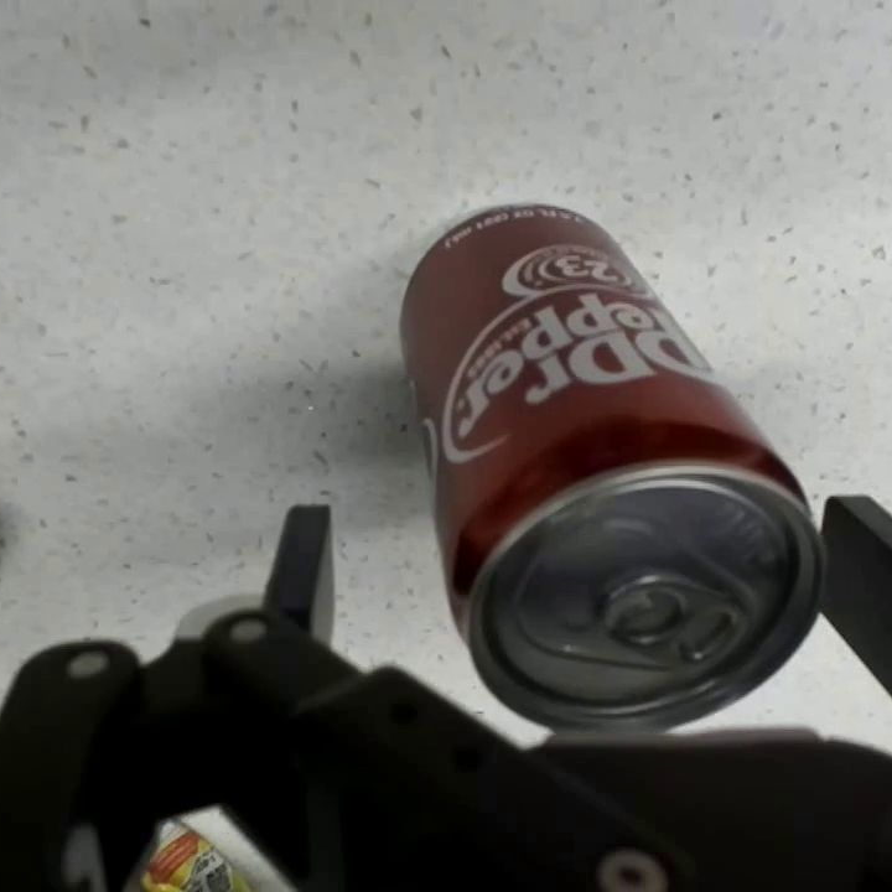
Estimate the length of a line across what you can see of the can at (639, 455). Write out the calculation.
True size ≈ 4.9 cm
Opposite edges: (433, 495), (760, 433)
Size in the image = √((760 - 433)² + (495 - 433)²) = 333 px
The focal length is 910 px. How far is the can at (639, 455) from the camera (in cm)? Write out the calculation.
Depth = focal length × true size / size in the image = 910 × 4.9 / 333 = 13.4 cm
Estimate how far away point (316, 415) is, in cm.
23.0
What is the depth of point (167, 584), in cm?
25.6
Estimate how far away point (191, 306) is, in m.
0.211
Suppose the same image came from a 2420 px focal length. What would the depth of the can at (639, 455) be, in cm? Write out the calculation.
Depth = focal length × true size / size in the image = 2420 × 4.9 / 333 = 35.6 cm
